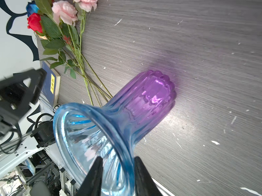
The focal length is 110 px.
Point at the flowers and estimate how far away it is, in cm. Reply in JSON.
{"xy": [64, 12], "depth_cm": 30.4}
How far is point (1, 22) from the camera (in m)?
0.442
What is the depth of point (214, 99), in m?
0.213
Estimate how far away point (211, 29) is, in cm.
18.8
